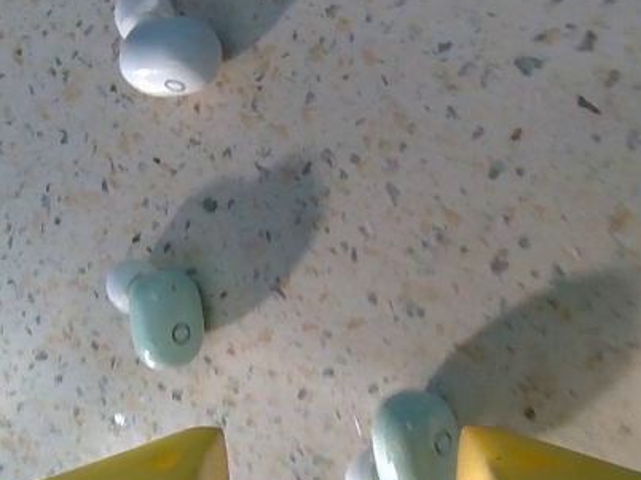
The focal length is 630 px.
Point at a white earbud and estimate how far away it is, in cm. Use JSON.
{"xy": [173, 53], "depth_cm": 12.1}
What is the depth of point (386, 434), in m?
0.112
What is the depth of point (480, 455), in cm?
8.0
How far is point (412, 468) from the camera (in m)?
0.109
